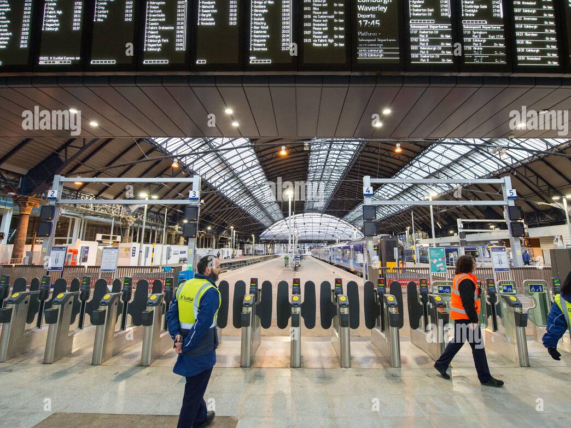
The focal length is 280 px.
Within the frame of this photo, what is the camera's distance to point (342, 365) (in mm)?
4238

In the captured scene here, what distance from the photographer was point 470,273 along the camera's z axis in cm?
377

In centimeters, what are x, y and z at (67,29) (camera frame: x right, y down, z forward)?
(-314, -267, 422)

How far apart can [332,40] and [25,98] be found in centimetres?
484

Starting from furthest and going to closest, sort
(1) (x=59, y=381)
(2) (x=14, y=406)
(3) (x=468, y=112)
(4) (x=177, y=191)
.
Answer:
(4) (x=177, y=191), (3) (x=468, y=112), (1) (x=59, y=381), (2) (x=14, y=406)

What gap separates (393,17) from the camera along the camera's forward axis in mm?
3985

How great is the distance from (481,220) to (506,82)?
434 inches

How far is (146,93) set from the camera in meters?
4.34

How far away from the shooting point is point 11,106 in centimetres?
483

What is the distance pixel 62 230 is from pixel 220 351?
2949 cm

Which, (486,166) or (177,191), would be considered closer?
(486,166)

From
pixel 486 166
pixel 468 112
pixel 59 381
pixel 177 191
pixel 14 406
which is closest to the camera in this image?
pixel 14 406

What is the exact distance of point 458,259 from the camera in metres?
3.82

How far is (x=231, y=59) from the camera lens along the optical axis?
401cm

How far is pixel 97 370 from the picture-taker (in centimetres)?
418

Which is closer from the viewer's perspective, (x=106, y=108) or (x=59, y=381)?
(x=59, y=381)

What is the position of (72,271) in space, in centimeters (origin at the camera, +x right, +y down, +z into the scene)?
(-907, 249, 1232)

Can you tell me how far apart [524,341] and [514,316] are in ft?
1.33

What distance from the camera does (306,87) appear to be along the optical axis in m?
4.09

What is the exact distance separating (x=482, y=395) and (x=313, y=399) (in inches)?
81.1

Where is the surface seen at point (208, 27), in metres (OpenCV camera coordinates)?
(-1.09, -2.67, 4.10)

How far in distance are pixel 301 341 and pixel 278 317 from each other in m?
1.19

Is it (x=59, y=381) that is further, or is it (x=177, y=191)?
(x=177, y=191)
